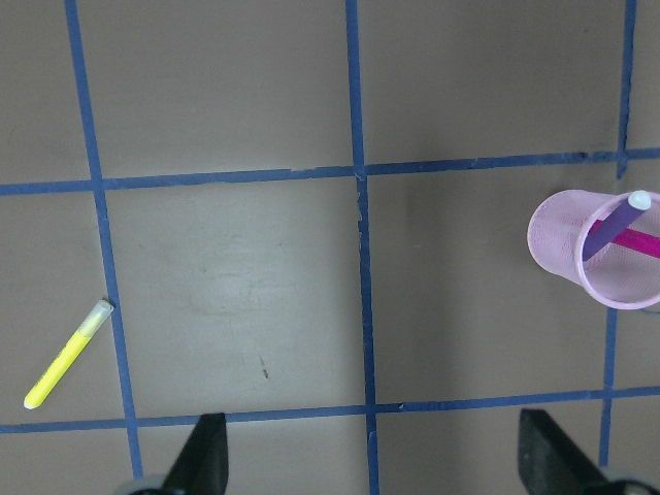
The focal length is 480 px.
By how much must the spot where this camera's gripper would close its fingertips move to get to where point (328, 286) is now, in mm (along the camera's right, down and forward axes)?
(-17, -22, 299)

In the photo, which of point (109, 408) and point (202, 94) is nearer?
point (202, 94)

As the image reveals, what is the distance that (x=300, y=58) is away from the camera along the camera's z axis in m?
0.420

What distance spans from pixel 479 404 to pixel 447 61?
333 millimetres

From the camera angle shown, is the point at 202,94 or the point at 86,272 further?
the point at 86,272

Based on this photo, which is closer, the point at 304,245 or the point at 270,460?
the point at 304,245

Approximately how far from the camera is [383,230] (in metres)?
0.450

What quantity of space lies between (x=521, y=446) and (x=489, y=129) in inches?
13.64

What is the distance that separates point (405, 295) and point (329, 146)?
15.9cm

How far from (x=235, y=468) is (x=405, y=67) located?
1.403 ft

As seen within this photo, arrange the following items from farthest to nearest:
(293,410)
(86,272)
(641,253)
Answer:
(293,410), (86,272), (641,253)

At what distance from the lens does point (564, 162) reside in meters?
0.441

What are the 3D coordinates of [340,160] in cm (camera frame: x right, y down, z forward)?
(0.7, -8.1, 43.7)

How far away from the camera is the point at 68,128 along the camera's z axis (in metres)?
0.428

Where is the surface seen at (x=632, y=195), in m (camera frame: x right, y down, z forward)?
(0.211, -0.038, 0.336)

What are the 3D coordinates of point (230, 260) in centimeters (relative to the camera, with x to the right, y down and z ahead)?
(-9.7, 1.0, 45.3)

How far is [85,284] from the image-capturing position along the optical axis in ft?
1.490

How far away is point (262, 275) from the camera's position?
0.456 m

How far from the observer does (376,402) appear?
1.583 ft

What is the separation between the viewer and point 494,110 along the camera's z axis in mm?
431

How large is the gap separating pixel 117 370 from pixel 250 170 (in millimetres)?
238

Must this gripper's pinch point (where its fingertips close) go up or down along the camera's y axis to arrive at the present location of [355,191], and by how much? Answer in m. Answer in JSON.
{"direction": "up", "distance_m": 0.111}

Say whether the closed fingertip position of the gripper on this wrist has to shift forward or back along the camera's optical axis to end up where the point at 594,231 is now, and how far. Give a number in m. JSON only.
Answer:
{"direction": "forward", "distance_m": 0.218}

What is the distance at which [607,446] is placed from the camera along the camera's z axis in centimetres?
49.6

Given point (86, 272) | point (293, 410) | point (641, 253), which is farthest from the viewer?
point (293, 410)

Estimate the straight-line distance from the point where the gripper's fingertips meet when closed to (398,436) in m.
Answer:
0.361

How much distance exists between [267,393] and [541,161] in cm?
34.5
